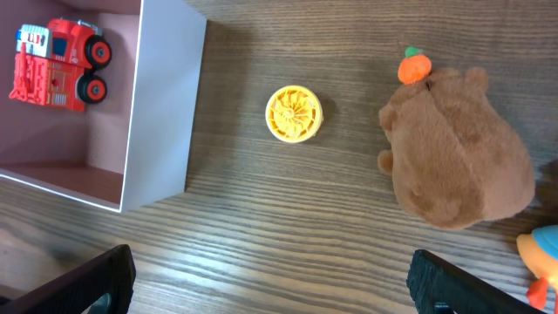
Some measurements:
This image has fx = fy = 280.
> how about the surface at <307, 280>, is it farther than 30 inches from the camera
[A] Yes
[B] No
B
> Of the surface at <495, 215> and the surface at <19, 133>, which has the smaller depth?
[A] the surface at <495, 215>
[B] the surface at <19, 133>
A
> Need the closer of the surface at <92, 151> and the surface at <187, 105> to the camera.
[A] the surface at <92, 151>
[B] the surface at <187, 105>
B
